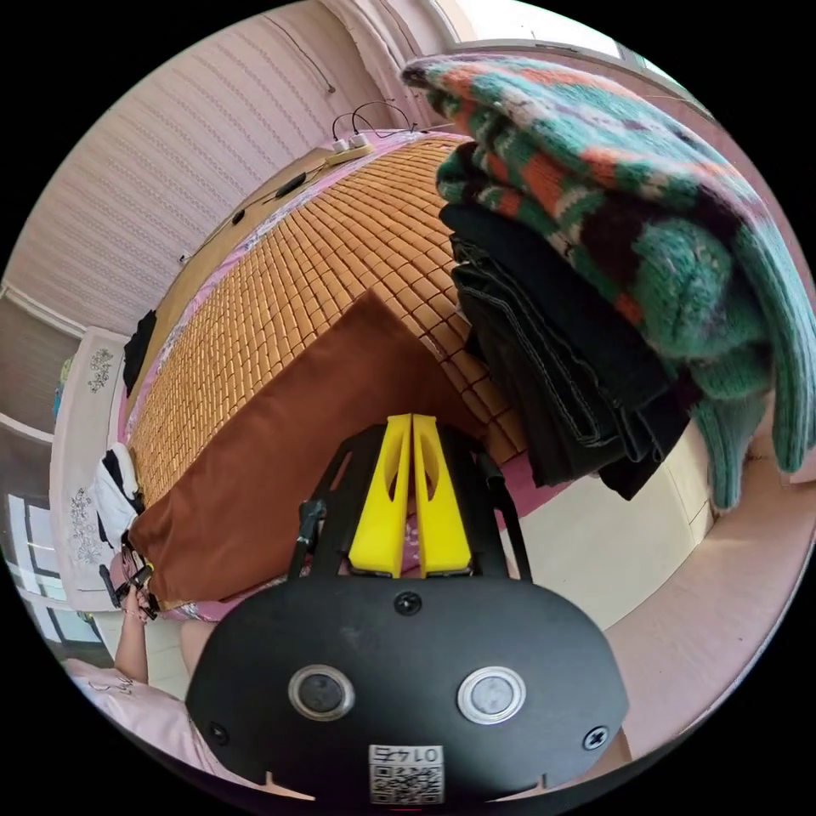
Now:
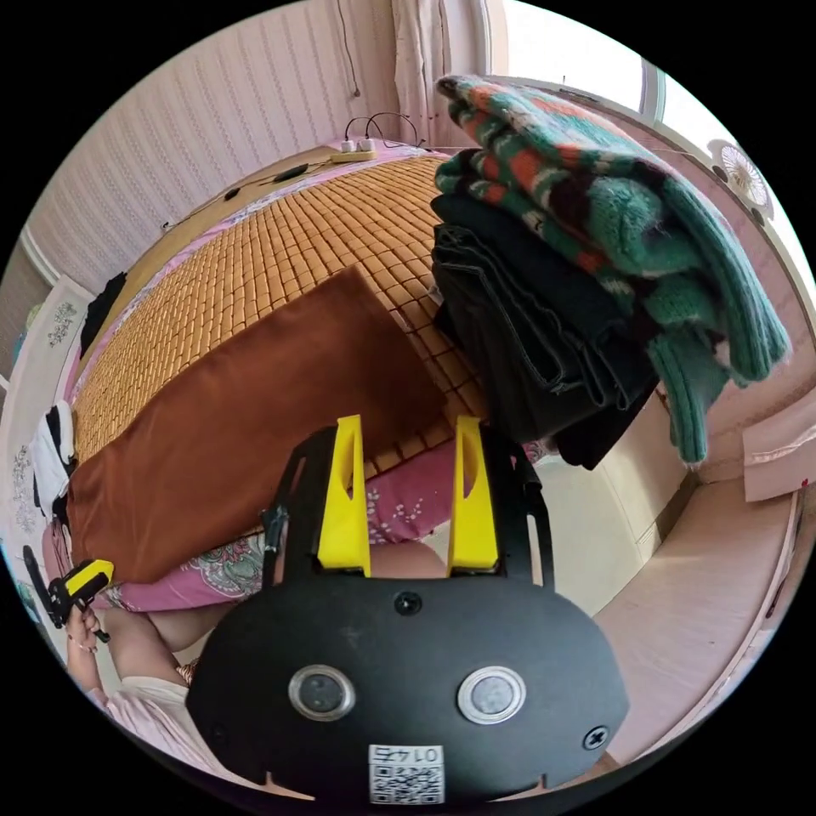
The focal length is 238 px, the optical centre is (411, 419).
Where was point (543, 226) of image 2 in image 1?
[574, 254]
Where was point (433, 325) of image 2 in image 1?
[466, 349]
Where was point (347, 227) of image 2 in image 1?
[359, 240]
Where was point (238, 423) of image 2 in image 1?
[295, 464]
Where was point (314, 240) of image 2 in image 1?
[329, 260]
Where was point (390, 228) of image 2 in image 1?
[404, 233]
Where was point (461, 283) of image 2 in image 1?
[487, 313]
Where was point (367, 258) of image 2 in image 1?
[387, 276]
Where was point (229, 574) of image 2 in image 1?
hidden
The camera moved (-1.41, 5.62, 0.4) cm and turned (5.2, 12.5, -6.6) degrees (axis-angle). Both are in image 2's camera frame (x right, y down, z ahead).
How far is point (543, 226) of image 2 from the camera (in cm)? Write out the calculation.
In image 1: (574, 254)
Lens distortion: too large to triangulate
Depth ≈ 10.9 cm
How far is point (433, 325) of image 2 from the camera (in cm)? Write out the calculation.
In image 1: (466, 349)
Lens distortion: small
Without the rotation = (466, 349) rotated by (-5.2, -12.5, 6.6) degrees = (419, 377)
Disparity in y = 377 - 325 = 52 px
Pixels from centre = 377 - 419 = -42 px
Depth = (focal length × move down - pixels from centre × move ahead) / disparity = (238 × 5.62 - (-42) × 0.4) / 52 = (1337.56 - (-16.8)) / 52 = 1354.36 / 52 = 26.0 cm
